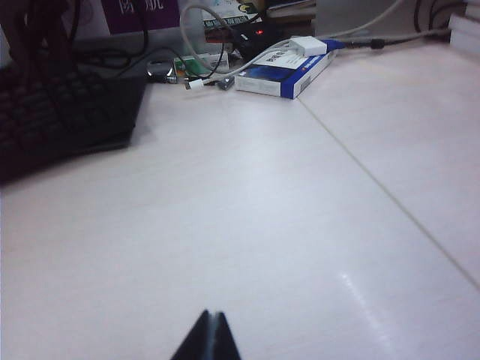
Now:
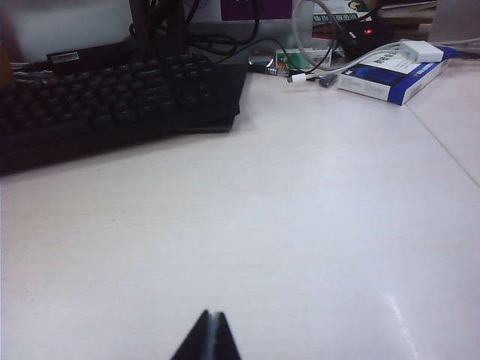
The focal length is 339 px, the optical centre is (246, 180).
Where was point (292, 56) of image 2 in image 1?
[189, 63]
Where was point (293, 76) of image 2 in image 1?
[191, 83]
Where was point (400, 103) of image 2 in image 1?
[291, 97]
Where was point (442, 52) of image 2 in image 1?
[325, 45]
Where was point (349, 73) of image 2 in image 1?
[244, 74]
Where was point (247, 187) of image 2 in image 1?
[147, 201]
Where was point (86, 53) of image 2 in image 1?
out of view
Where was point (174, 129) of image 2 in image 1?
[66, 152]
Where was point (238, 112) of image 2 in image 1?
[133, 126]
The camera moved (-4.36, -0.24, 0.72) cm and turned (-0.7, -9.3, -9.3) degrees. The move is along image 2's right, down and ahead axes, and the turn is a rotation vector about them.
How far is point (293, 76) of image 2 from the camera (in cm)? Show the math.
In image 1: (191, 83)
Lens distortion: small
With the camera's turn undone = (191, 83) rotated by (0.7, 9.3, 9.3) degrees = (263, 76)
Disparity in x = 263 - 293 = -30 px
Pixels from centre = 263 - 246 = 17 px
Depth = (focal length · move right - pixels from centre · move ahead) / disparity = (339 · (-4.36) - 17 · 0.72) / (-30) = (-1478.04 - 12.24) / (-30) = -1490.28 / (-30) = 49.7 cm
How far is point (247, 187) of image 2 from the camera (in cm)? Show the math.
In image 1: (147, 201)
Lens distortion: small
With the camera's turn undone = (147, 201) rotated by (0.7, 9.3, 9.3) degrees = (203, 185)
Disparity in x = 203 - 247 = -44 px
Pixels from centre = 203 - 246 = -43 px
Depth = (focal length · move right - pixels from centre · move ahead) / disparity = (339 · (-4.36) - (-43) · 0.72) / (-44) = (-1478.04 - (-30.96)) / (-44) = -1447.08 / (-44) = 32.9 cm
